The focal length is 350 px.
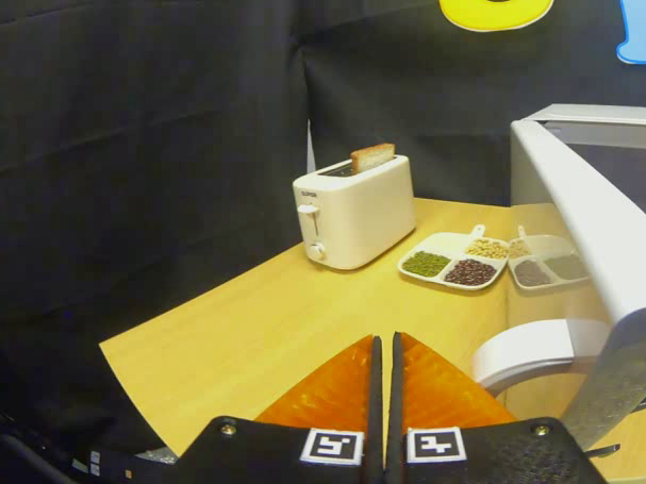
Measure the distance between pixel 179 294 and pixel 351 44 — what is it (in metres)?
0.869

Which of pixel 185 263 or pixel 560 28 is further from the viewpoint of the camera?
pixel 185 263

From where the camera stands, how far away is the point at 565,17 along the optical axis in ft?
1.365

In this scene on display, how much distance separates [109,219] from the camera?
0.693m

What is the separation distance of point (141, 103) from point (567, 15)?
94.6 centimetres

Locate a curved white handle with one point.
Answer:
(527, 349)

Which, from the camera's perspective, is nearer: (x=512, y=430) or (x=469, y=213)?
(x=512, y=430)

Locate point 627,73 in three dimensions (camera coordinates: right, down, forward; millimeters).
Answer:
(562, -354, 390)

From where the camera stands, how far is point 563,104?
0.476 metres

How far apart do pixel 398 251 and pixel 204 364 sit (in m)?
0.381

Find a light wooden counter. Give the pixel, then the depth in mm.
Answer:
(255, 326), 481 mm

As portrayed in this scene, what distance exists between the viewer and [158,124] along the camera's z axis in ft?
2.322

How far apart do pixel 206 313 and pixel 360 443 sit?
51.2cm

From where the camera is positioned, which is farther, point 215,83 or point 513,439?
point 215,83

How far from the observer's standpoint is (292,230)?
1037 millimetres

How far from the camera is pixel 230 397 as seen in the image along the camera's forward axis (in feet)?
1.168

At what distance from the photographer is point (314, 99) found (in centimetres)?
93.5

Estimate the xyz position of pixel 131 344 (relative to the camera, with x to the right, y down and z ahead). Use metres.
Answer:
(-0.320, 0.197, 0.485)

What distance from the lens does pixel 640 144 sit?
0.222 metres
